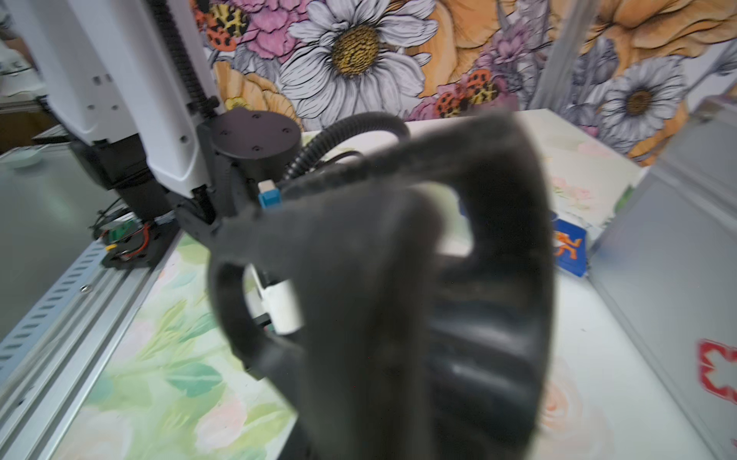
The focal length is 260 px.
Which sits closer to the camera, the surface at (582, 268) or the surface at (228, 184), in this frame?
the surface at (228, 184)

Measure how far the surface at (101, 363) and the surface at (127, 355) are from each other. In centimetres, please.
around 2.3 cm

The surface at (138, 196) or the surface at (127, 355), which one's closer?
the surface at (127, 355)

Depth of the surface at (611, 292) from the viewer? In centimetres, please.
around 24.2 cm

Which is closest to the camera between the surface at (101, 363) and the surface at (121, 433)?
the surface at (121, 433)

